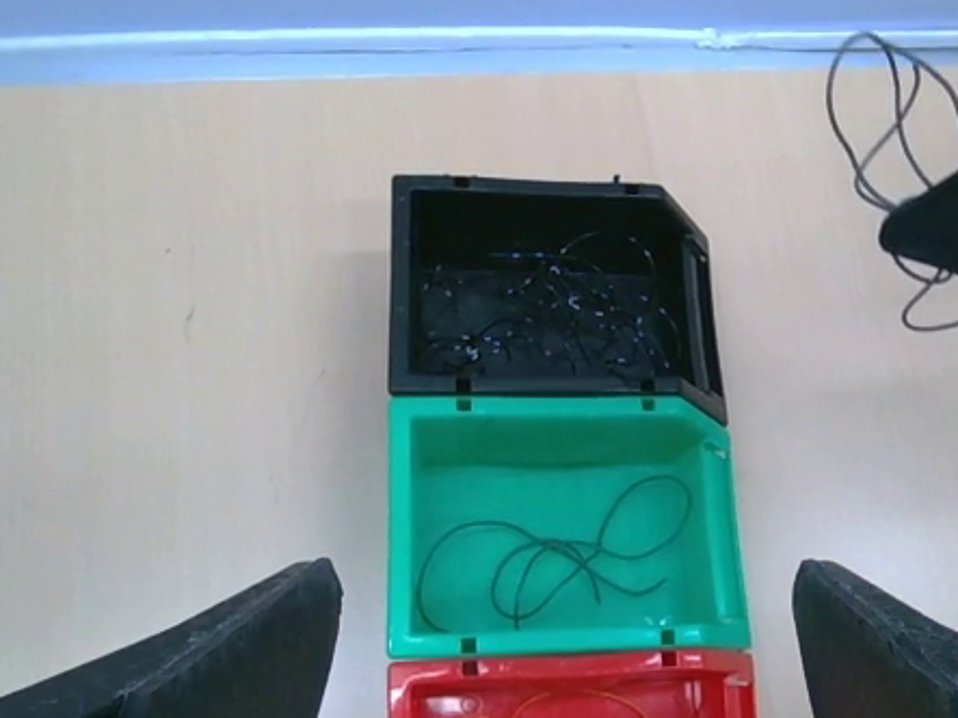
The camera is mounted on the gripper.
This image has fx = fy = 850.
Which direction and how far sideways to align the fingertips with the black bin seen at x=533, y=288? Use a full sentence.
The side-to-side move that centers the gripper on the black bin seen at x=533, y=288 is 3.2 centimetres to the left.
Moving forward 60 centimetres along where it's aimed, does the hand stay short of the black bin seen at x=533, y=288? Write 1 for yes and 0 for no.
0
